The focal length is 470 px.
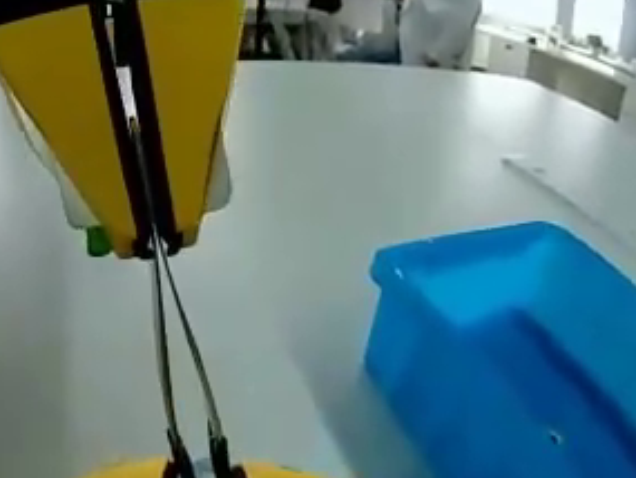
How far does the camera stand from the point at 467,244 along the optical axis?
0.197 meters

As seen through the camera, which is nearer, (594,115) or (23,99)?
(23,99)

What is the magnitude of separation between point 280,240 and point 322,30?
92.52 inches

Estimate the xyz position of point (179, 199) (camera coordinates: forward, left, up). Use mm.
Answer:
(70, 21, 6)

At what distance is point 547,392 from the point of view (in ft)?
0.631

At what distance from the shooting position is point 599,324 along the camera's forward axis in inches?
7.82

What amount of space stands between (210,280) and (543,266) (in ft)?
0.568

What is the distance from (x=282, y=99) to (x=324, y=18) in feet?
6.602

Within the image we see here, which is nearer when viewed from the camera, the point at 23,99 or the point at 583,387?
the point at 23,99

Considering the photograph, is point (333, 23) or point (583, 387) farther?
point (333, 23)

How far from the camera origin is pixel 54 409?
14.8 centimetres

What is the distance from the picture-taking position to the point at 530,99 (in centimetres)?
81.7

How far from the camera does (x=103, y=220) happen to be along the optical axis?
66 mm

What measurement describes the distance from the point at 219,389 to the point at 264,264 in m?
0.090

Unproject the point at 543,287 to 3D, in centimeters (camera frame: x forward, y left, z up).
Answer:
(22.9, -12.1, -2.4)

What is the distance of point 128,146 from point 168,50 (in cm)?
1.9

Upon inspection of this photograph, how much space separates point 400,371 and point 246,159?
248 millimetres

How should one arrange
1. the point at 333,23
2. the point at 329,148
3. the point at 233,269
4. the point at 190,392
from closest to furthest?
the point at 190,392, the point at 233,269, the point at 329,148, the point at 333,23

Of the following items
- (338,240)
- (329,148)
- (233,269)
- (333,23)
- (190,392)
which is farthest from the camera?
(333,23)

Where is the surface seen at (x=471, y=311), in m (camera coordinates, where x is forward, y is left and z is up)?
(0.219, -0.076, -0.034)

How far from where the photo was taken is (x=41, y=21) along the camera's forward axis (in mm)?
69

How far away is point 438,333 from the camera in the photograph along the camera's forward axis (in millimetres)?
148

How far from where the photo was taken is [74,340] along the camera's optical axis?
18.0cm
